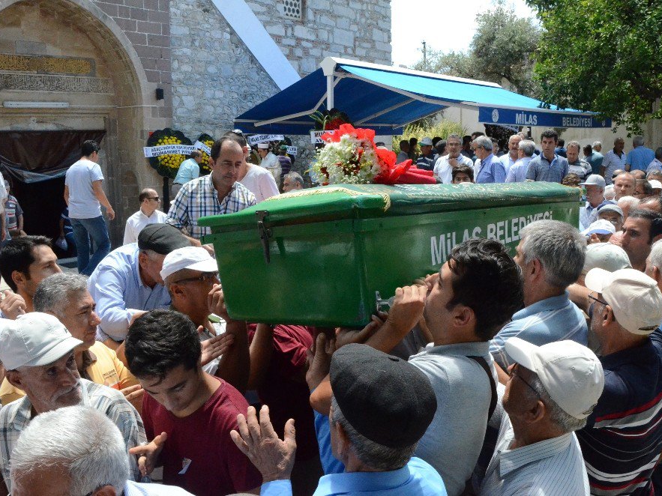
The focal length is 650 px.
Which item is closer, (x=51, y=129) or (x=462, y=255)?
(x=462, y=255)

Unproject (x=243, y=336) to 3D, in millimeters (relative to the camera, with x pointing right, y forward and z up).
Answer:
(-359, 2673, -361)

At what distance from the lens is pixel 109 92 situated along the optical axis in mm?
11777

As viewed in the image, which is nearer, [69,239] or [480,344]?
[480,344]

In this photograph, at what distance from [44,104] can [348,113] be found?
5.12m

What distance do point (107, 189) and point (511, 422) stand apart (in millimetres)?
11227

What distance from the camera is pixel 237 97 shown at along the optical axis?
13.0 m

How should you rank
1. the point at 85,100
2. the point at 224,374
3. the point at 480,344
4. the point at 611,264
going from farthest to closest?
1. the point at 85,100
2. the point at 611,264
3. the point at 224,374
4. the point at 480,344

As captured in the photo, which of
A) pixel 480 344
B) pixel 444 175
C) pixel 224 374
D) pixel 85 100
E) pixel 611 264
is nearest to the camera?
pixel 480 344

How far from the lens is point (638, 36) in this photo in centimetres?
1145

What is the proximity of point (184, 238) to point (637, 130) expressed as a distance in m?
12.0

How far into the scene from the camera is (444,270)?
2.16 metres

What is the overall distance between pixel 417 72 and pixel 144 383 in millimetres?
9978

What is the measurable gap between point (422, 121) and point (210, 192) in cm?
2125

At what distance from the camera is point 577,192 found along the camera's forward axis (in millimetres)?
3978

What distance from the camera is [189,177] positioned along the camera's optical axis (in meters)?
11.1

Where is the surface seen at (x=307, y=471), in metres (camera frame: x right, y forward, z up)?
(-0.10, 2.73, -0.94)

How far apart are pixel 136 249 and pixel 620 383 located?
8.47 ft

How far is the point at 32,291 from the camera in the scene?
3532 mm

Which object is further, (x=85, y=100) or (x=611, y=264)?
(x=85, y=100)

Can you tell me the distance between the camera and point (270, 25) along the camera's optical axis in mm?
13582

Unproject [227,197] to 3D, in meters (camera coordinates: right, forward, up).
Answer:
(-0.76, 4.80, 0.37)

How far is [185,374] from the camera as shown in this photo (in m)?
2.24
